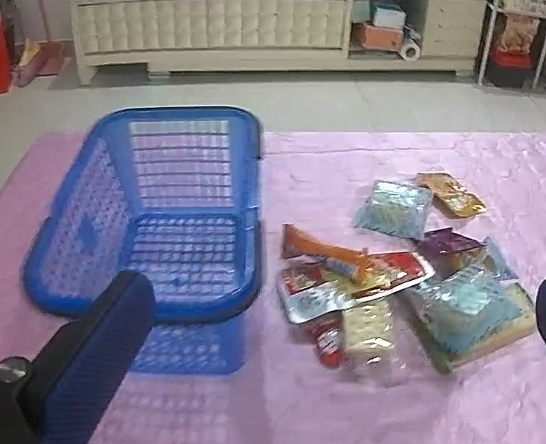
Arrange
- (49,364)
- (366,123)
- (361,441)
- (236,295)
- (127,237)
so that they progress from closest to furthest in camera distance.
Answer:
(49,364) < (236,295) < (361,441) < (127,237) < (366,123)

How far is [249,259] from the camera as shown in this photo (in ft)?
1.018

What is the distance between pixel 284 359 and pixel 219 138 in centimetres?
23.8

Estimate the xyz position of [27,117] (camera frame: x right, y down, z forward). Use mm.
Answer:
(-982, -361, 1560)

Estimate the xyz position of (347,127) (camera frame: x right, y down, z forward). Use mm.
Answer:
(253, -319, 1492)

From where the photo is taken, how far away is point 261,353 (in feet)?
1.285

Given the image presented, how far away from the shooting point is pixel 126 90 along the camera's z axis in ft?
5.532

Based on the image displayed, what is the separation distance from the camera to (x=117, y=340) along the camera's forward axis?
102 millimetres

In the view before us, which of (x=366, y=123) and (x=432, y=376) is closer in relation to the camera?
(x=432, y=376)

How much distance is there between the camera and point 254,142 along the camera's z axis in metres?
0.418

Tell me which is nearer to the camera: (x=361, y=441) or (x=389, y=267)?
(x=361, y=441)

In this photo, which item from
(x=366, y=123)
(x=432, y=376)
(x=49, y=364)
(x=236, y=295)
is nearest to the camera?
(x=49, y=364)

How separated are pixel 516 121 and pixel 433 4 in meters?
0.584

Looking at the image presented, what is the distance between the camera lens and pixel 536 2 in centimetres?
145.3

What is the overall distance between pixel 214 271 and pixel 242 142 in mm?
137

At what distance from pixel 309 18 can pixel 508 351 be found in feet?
5.006

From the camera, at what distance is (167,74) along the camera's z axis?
1.748 m

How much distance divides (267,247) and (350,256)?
110 millimetres

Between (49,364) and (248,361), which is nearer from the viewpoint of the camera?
(49,364)

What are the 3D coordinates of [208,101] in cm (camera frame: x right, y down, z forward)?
(-24.6, -43.7, 161.6)

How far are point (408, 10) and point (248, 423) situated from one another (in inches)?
69.83

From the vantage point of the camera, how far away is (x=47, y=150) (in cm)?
62.6

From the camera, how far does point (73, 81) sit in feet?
5.776
